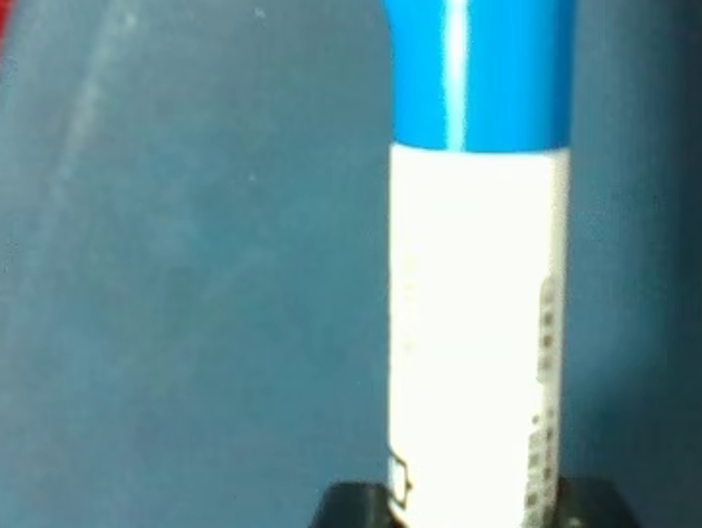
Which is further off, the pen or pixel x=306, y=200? pixel x=306, y=200
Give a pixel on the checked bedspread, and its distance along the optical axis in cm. no checked bedspread in this image
